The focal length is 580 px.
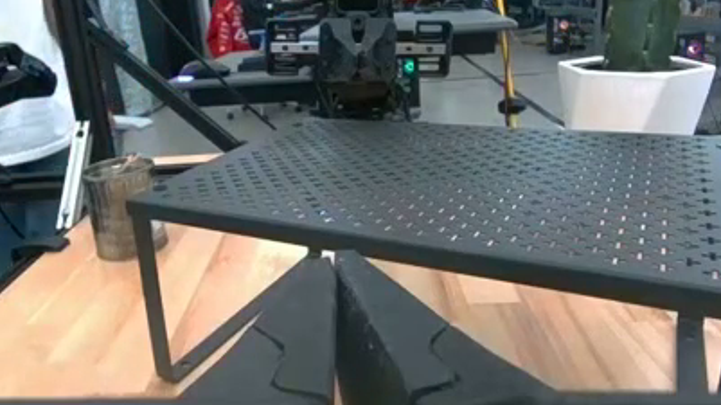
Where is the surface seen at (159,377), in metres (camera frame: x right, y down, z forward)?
(-0.142, 0.123, 0.402)

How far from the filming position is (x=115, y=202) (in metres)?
0.56

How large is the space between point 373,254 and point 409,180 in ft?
0.28

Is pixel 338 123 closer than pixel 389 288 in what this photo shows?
No

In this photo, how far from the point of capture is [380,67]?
0.54 m

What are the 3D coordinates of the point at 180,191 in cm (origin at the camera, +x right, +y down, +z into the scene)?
(-11.1, -0.7, 34.9)

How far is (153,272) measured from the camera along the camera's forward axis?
361 mm

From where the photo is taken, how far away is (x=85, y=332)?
0.46 metres

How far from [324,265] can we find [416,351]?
32 mm

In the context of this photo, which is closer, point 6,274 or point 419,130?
point 419,130

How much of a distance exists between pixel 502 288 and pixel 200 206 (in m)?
0.28

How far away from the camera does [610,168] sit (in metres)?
0.35

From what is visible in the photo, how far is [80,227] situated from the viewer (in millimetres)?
674

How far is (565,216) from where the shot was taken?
0.29 m

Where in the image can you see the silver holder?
(121, 206)

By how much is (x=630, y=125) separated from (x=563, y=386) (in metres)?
0.33

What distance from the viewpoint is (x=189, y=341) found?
1.458 ft

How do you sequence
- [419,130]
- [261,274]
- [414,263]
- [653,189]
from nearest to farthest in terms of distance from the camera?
[414,263] < [653,189] < [419,130] < [261,274]
